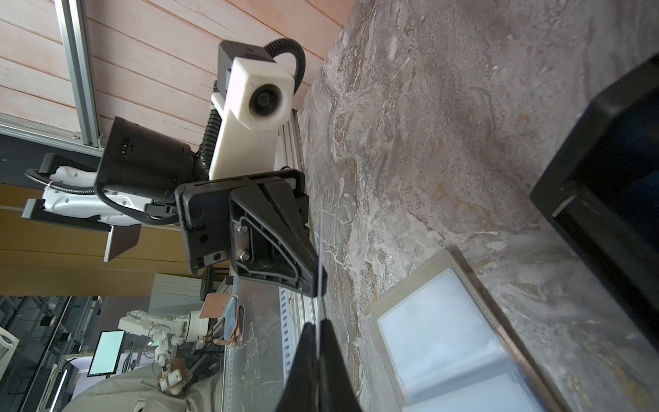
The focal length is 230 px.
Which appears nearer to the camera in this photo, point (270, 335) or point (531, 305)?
point (531, 305)

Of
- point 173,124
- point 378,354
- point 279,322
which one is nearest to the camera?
point 378,354

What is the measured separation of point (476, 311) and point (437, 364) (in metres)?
0.051

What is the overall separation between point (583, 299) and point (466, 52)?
197 mm

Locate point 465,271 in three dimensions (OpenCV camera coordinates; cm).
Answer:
(11.7, 5.0, 17.8)

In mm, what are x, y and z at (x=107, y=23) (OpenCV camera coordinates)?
(-392, -319, 435)

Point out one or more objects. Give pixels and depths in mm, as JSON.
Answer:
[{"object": "grey card holder", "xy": [442, 339], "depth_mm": 176}]

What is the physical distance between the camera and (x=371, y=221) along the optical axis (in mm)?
276

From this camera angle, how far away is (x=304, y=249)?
0.433ft

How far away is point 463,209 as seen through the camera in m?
0.187

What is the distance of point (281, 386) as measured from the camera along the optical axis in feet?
1.252

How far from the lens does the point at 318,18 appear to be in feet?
1.551

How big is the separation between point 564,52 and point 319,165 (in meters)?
0.309

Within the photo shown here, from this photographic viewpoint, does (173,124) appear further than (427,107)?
Yes

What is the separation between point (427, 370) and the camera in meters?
0.179

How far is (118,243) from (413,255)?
981mm

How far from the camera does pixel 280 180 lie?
0.176 meters

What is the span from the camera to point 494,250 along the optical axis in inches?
6.49
